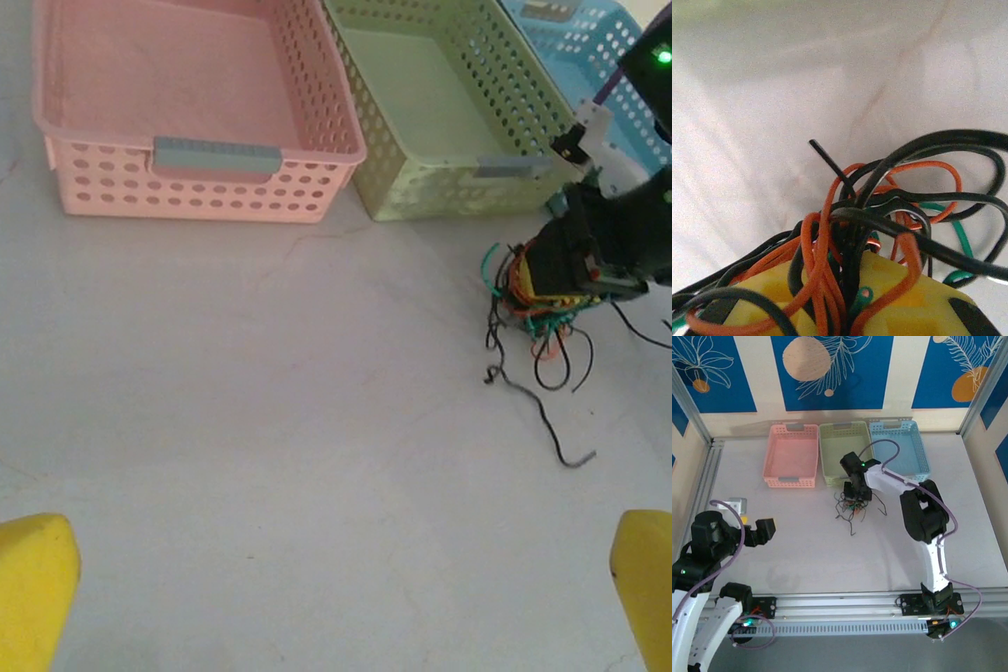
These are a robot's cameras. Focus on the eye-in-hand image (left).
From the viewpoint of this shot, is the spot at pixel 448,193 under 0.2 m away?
no
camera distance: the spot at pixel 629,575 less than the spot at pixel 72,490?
yes
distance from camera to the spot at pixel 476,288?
about 0.470 m
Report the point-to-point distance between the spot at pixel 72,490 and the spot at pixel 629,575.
about 0.287 m
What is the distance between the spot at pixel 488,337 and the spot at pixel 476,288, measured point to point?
about 0.048 m
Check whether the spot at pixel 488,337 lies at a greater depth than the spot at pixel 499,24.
no
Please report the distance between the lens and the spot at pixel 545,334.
about 0.453 m
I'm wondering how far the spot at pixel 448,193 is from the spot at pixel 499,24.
about 0.243 m
